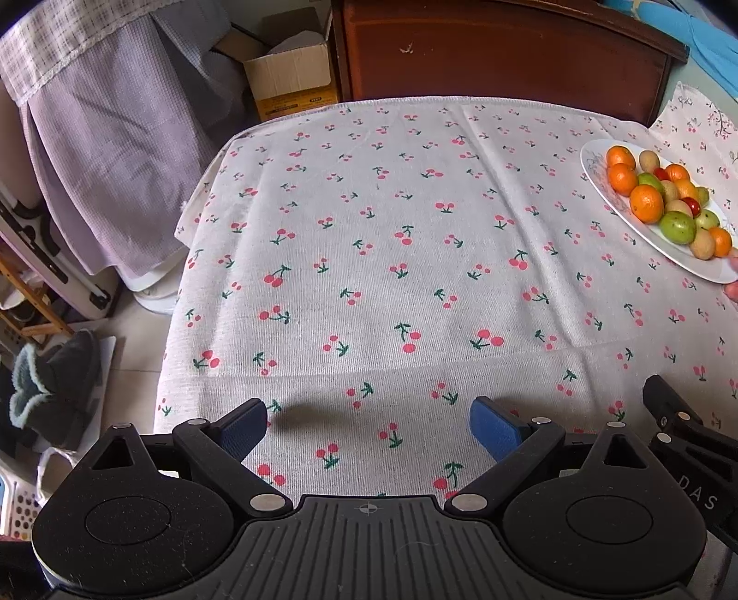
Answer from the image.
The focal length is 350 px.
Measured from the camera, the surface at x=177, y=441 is 8 cm away.
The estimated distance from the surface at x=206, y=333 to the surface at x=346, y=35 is 33 cm.
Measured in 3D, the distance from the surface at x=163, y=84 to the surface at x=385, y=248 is 39 cm.
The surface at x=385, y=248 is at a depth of 22 cm.
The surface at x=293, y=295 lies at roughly 20 cm from the camera.
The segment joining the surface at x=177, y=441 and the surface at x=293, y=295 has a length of 13 cm.
